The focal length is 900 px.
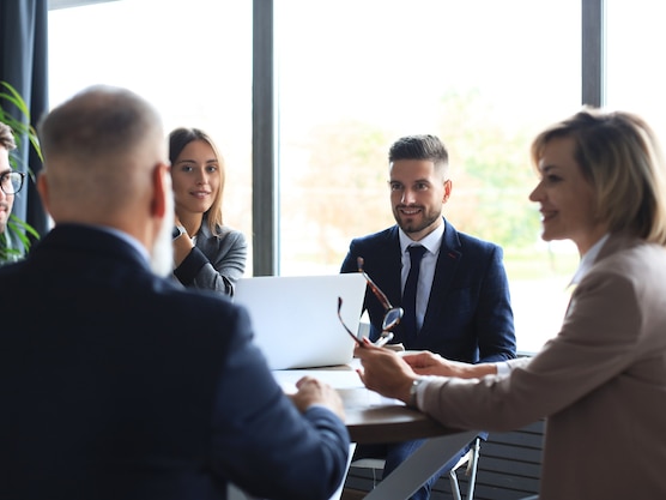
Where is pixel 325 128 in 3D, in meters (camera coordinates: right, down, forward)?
(-0.04, -0.54, 4.05)

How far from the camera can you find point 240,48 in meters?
4.23

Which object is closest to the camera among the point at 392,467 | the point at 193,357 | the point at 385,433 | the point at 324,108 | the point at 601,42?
the point at 193,357

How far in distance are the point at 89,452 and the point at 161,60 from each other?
11.5ft

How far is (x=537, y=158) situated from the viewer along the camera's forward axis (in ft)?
6.78

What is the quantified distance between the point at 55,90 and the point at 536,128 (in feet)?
8.43

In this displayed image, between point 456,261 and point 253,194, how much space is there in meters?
1.53

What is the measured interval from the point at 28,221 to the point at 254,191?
1.20 m

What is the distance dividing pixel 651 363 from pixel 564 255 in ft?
6.08

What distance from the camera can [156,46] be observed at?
4.39 m

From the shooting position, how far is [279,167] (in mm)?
4188

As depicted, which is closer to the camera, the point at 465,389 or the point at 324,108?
the point at 465,389

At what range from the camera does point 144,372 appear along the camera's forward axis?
1131mm

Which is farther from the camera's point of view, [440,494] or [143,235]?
[440,494]

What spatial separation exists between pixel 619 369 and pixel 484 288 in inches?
45.6

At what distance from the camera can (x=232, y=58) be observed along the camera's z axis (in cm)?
423

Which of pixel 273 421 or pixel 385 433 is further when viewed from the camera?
pixel 385 433

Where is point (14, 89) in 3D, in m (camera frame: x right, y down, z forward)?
(-1.55, -0.78, 4.35)

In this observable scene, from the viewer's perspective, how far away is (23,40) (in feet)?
14.3

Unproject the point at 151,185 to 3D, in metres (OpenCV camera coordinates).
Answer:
(-0.26, -0.09, 1.28)

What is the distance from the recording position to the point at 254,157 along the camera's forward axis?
417cm

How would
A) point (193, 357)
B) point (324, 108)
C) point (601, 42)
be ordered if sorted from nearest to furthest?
point (193, 357)
point (601, 42)
point (324, 108)

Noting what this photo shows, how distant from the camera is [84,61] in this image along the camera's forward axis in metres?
4.61
